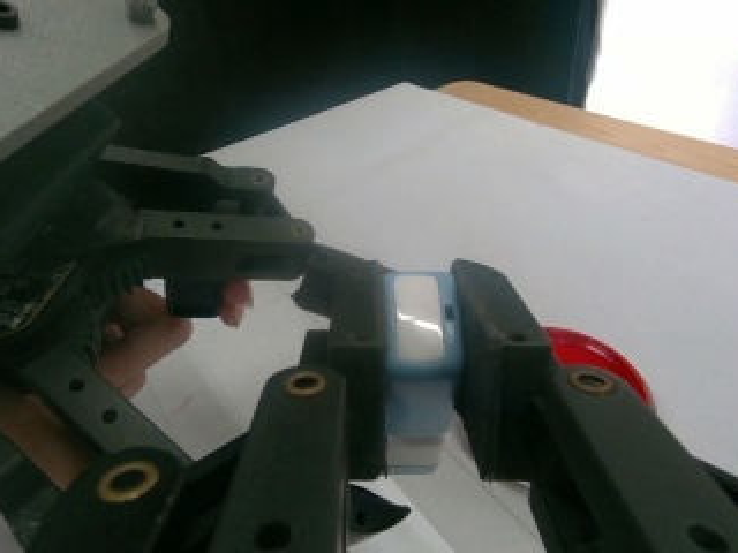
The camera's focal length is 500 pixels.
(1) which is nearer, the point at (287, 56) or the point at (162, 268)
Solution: point at (162, 268)
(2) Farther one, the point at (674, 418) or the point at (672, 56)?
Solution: point at (672, 56)
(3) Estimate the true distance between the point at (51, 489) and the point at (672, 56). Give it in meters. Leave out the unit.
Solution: 1.715
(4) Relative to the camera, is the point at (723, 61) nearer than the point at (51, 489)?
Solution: No
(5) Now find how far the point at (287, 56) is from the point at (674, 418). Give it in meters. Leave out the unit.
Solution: 1.182
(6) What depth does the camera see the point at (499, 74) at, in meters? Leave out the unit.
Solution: 1.336
